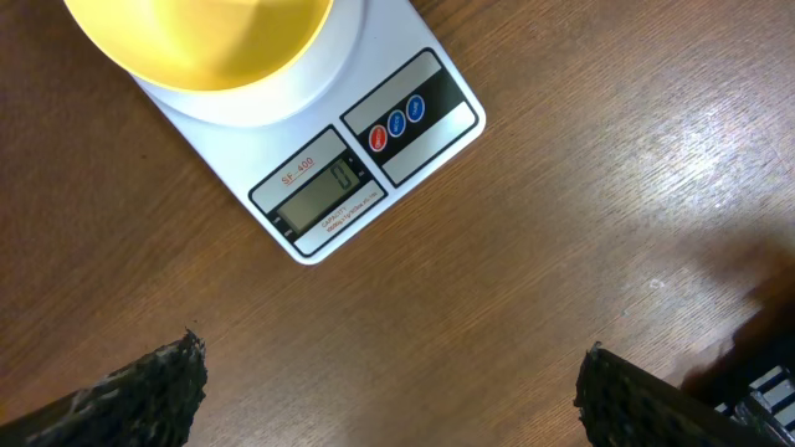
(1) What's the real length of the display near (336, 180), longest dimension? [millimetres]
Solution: 52
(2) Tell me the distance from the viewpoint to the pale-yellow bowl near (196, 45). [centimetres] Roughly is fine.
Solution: 21
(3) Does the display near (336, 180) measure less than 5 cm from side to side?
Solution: yes
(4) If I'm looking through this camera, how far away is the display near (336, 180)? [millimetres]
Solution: 250
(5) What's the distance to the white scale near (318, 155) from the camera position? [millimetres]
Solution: 244
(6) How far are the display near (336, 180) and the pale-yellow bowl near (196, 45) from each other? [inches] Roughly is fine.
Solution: 4
